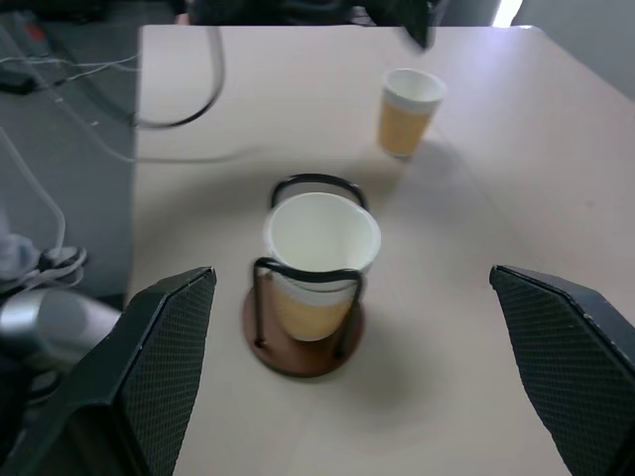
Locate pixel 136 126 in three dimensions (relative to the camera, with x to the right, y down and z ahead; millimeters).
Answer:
(-218, -138, 482)

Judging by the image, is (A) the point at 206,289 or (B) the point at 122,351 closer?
(B) the point at 122,351

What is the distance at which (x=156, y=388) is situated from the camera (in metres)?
0.067

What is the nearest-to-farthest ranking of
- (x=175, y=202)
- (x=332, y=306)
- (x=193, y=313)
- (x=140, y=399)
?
(x=140, y=399), (x=193, y=313), (x=332, y=306), (x=175, y=202)

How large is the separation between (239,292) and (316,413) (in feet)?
0.395

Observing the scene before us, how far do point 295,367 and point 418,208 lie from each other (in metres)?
0.227

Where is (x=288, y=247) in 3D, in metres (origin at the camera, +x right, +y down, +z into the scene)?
(-0.016, 0.006, 0.263)

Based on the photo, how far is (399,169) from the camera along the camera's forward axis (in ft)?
1.552

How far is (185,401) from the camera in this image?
8.0 cm

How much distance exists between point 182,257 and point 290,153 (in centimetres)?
18.7

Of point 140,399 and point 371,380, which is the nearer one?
point 140,399

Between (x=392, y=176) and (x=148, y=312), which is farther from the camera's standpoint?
(x=392, y=176)

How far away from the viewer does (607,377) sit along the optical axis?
0.207 feet

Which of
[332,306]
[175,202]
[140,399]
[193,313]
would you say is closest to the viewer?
[140,399]

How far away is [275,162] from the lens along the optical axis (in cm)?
46.0

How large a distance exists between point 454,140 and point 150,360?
0.523m

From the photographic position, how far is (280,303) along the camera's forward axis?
10.75 inches

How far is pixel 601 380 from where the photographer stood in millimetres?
64

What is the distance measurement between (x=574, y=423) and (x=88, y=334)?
477 mm

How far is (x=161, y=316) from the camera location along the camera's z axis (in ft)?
0.233

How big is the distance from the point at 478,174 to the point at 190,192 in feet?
1.118

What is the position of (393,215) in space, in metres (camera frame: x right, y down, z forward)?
(0.087, -0.024, 0.422)

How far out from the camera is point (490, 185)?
1.526 feet
